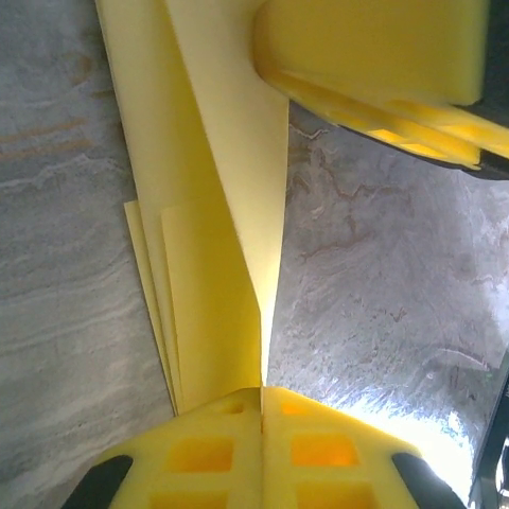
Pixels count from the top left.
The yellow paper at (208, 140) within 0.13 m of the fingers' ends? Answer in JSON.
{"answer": true}
